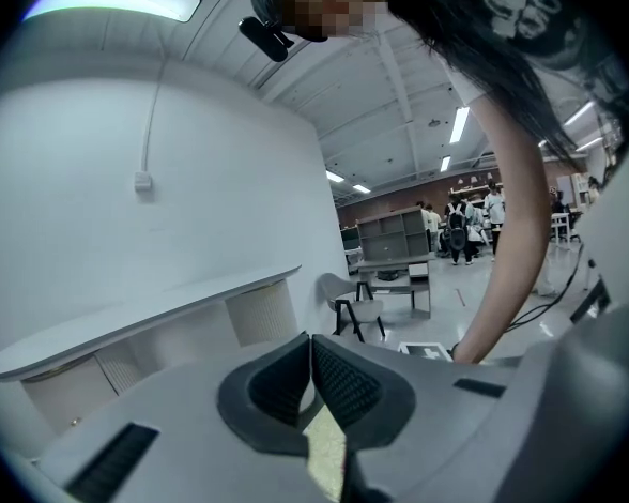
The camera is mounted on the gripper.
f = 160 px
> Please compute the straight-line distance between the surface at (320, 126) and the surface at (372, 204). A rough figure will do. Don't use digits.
Three hundred fifty-four centimetres.
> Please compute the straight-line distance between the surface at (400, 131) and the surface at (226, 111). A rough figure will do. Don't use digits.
Three hundred three centimetres.
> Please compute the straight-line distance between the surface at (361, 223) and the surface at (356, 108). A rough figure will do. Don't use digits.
One hundred seventy-four centimetres.
